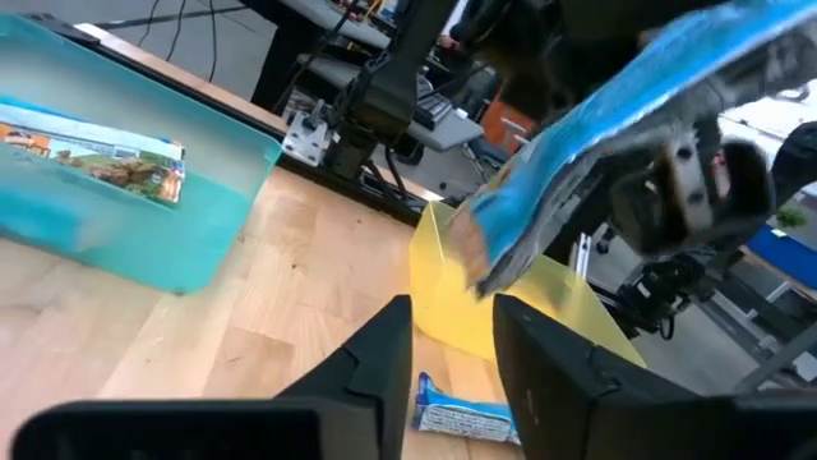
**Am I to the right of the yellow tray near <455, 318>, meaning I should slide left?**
no

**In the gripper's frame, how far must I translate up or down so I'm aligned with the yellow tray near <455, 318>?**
Move the gripper 5.9 in down.

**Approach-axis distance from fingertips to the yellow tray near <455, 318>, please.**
Roughly 9.4 in ahead of the tips.

